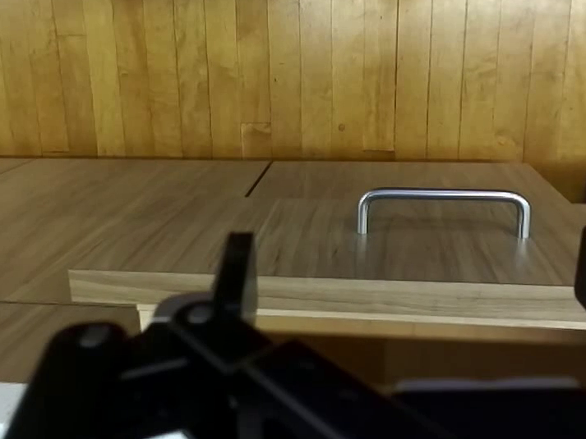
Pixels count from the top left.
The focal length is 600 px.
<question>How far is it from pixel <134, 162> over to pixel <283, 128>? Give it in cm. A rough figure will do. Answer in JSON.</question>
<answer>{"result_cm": 28}</answer>
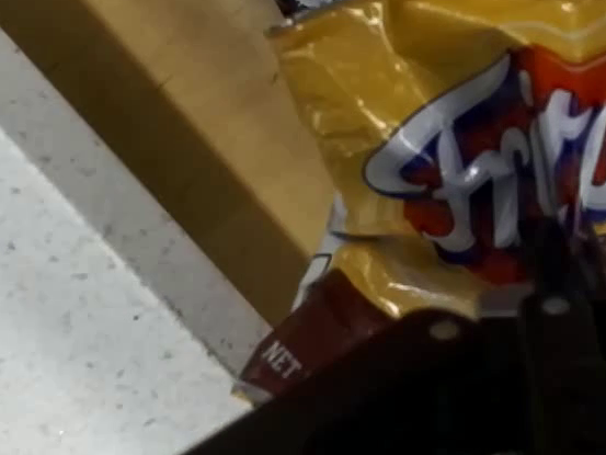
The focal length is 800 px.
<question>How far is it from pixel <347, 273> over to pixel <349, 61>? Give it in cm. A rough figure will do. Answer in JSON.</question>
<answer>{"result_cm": 5}</answer>
